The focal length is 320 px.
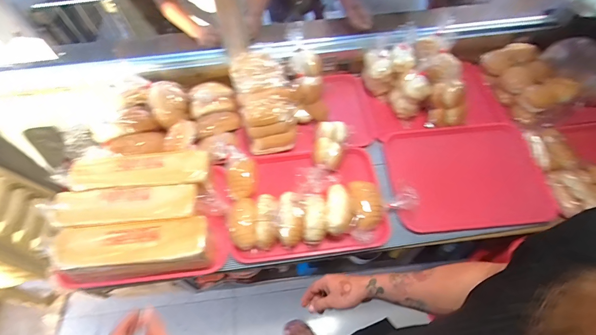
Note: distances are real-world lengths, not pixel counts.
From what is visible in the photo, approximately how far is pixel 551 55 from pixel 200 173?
1.089 m

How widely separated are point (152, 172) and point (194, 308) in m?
0.875

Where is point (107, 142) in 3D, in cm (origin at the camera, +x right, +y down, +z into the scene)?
(-56.9, -7.5, 95.1)

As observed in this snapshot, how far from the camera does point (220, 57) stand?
103.6 centimetres

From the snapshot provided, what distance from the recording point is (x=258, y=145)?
0.922 meters

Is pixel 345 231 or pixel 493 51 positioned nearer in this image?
pixel 345 231

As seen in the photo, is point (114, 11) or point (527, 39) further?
point (114, 11)

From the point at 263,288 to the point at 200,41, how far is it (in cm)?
106.4

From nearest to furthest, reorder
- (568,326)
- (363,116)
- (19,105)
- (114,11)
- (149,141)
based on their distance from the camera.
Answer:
(568,326), (149,141), (363,116), (19,105), (114,11)

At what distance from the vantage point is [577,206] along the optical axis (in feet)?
2.647

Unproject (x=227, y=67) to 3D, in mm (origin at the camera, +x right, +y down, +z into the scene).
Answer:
(-229, -325, 1036)

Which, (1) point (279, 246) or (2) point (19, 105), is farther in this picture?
(2) point (19, 105)

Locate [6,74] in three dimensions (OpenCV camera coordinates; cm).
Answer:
(-93.1, -29.8, 101.7)

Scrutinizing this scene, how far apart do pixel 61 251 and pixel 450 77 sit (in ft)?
3.489

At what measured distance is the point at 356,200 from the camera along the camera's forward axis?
809 millimetres

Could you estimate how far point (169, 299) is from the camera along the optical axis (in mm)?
1392

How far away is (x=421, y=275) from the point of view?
556mm

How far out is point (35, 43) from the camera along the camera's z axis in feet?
3.065

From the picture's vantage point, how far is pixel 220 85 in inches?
40.75

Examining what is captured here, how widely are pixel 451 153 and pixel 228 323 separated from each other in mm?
1171

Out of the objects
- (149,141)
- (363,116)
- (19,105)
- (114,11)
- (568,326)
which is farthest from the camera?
(114,11)

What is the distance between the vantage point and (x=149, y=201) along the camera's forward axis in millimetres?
767

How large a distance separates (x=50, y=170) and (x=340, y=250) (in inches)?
50.41
